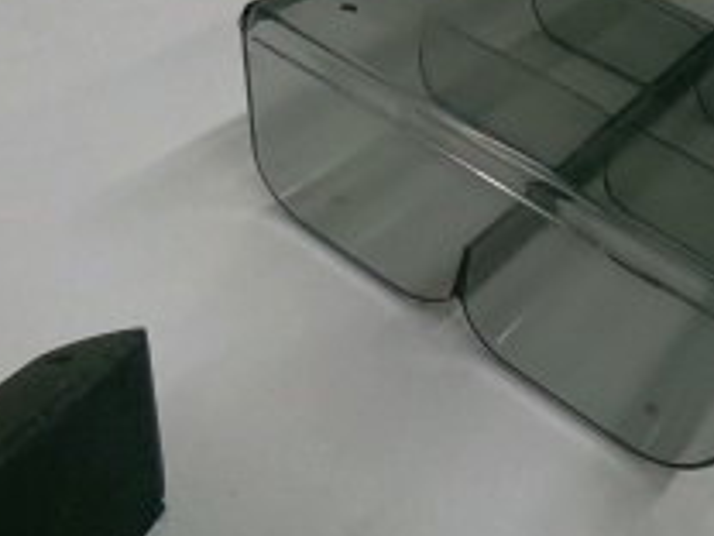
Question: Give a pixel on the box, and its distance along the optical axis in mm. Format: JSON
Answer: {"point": [619, 152], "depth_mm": 183}

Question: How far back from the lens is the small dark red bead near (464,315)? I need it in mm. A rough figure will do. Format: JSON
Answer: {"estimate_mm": null}

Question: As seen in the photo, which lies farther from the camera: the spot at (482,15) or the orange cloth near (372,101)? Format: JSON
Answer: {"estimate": null}

